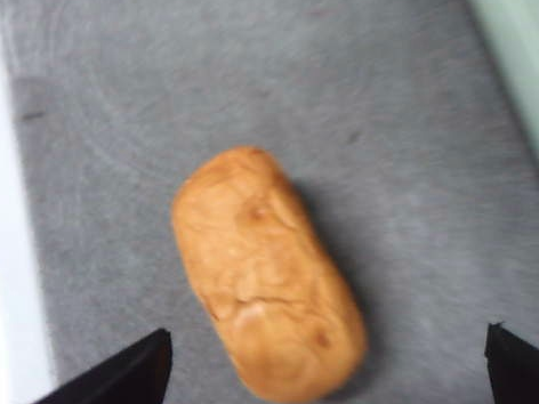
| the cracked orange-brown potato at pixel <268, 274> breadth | 44 millimeters |
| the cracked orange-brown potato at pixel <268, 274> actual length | 91 millimeters |
